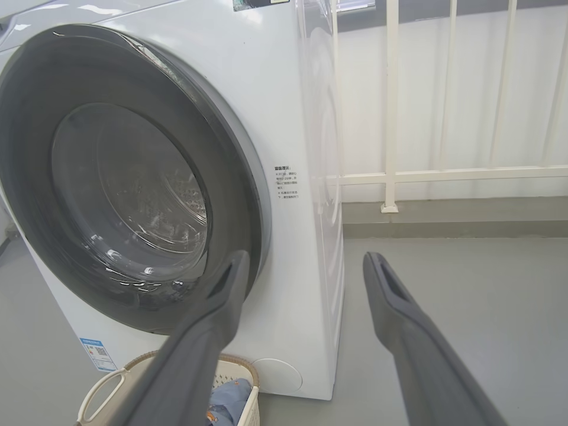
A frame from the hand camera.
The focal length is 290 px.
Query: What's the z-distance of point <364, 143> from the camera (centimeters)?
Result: Looks like 112.8 centimeters.
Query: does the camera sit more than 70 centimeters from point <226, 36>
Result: no
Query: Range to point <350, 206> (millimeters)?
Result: The camera is 1257 millimeters from point <350, 206>.
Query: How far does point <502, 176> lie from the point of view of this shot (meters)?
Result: Approximately 1.040 meters.
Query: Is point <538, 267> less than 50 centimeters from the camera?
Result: no
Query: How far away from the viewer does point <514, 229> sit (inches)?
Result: Roughly 38.9 inches.
